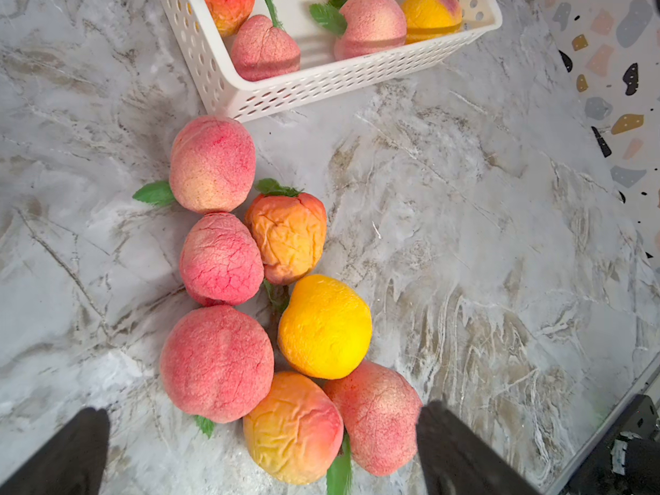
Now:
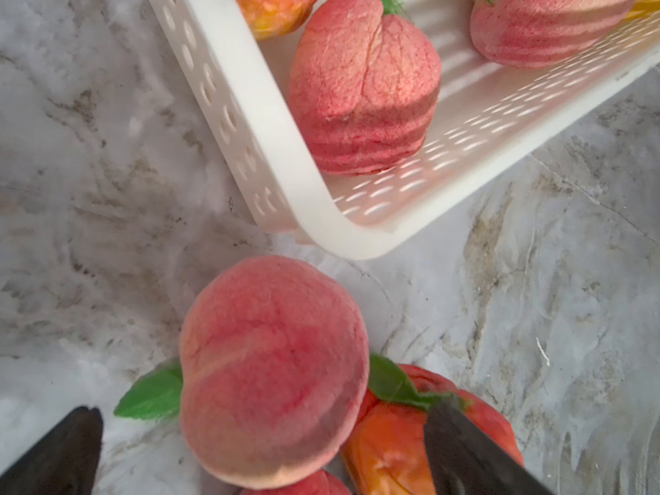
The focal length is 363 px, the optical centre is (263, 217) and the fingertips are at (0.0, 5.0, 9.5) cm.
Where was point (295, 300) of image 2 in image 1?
[224, 122]
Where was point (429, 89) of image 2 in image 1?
[290, 57]
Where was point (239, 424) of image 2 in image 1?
[197, 164]
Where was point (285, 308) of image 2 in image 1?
[221, 126]
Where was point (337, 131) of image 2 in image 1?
[249, 71]
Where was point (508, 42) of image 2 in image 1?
[346, 55]
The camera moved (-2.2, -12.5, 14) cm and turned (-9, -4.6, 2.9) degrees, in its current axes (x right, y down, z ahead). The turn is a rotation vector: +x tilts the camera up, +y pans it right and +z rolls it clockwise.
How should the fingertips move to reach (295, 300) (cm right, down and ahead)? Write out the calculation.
In image 1: (224, 122)
Lens distortion: small, but non-square pixels can throw off triangulation
Depth ≈ 10.5 cm
Right of the camera ≈ 0.9 cm
Down from the camera ≈ 2.2 cm
Offset = (right, down, depth) - fingertips = (0.9, 2.2, 10.5) - (0.0, 5.0, 9.5) = (0.9, -2.8, 1.0) cm
Is that point where the fingertips would close? no
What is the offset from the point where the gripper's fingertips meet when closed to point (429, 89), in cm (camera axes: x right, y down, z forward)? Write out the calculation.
In image 1: (290, 57)
Lens distortion: small
With the camera's turn undone = (290, 57) rotated by (9, 4.6, -2.9) degrees = (313, -21)
Shift in x = 313 - 429 = -116 px
Pixels from centre = 313 - 263 = 50 px
Depth = (focal length · move right - pixels from centre · move ahead) / shift = (363 · (-2.2) - 50 · 14) / (-116) = (-798.6 - 700) / (-116) = -1498.6 / (-116) = 12.9 cm
Right of the camera ≈ 5.9 cm
Down from the camera ≈ -4.3 cm
Offset = (right, down, depth) - fingertips = (5.9, -4.3, 12.9) - (0.0, 5.0, 9.5) = (5.9, -9.3, 3.4) cm
Is that point where the fingertips would close? no
